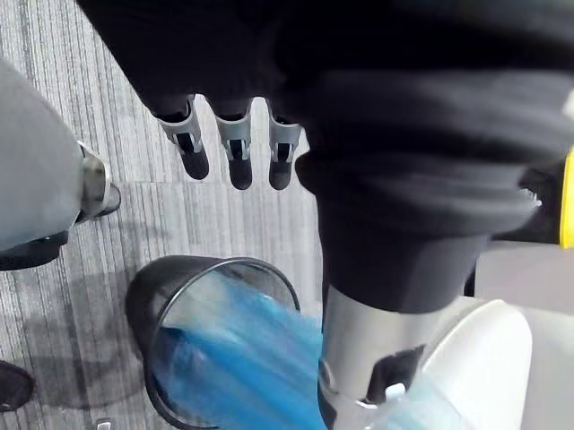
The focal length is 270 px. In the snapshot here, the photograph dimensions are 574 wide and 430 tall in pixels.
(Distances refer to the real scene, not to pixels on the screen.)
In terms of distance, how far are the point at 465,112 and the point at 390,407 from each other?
0.095 meters

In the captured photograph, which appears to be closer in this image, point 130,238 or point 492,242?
point 130,238

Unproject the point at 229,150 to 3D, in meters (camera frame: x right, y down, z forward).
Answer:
(-0.041, -0.045, 0.168)

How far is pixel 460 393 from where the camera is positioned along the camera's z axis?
1.515ft

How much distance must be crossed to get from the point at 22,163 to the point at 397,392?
194 millimetres

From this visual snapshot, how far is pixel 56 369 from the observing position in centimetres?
41.5

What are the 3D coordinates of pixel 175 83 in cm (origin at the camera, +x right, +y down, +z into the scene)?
(-3.2, -3.7, 7.3)

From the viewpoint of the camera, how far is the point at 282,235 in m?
0.629

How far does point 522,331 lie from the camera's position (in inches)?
23.47

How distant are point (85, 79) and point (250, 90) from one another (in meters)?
0.493

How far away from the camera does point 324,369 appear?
0.308 ft

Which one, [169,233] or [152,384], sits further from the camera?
[169,233]

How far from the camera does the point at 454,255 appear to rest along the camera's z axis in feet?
0.198

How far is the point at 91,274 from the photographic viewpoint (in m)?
0.435

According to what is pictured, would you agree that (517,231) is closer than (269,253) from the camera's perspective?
No

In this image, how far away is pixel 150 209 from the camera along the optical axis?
1.558 ft

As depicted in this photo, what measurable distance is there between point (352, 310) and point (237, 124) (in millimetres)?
112

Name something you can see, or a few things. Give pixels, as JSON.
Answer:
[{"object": "small black bin", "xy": [143, 296]}]
